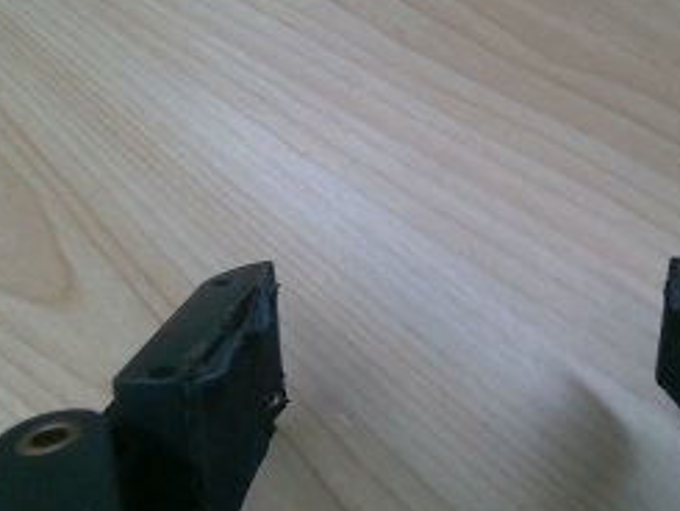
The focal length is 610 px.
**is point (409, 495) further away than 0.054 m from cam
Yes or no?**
Yes

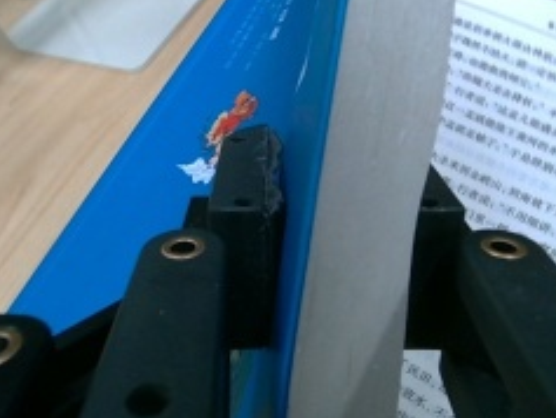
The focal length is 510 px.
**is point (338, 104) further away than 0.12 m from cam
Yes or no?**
No

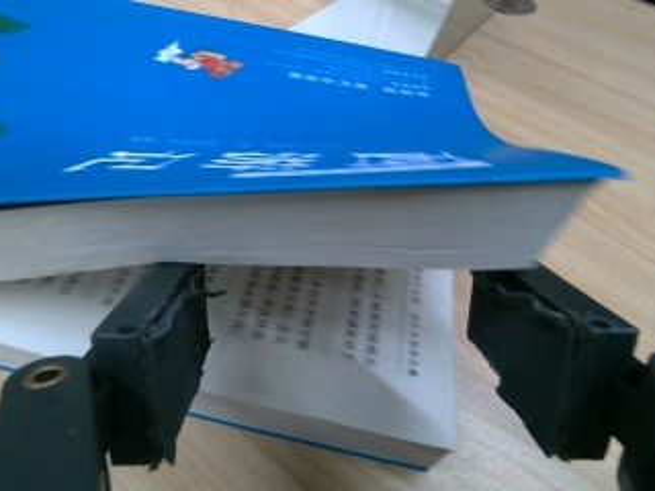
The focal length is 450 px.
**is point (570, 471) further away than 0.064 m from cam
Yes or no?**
Yes

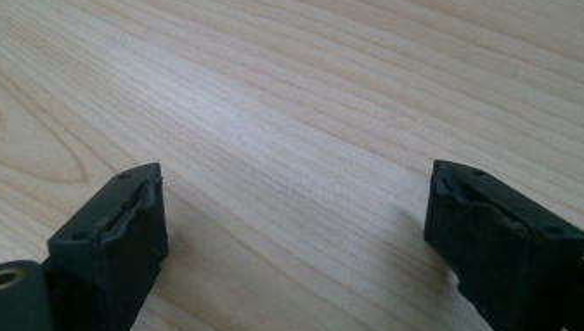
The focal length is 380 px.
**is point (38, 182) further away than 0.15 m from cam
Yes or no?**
No

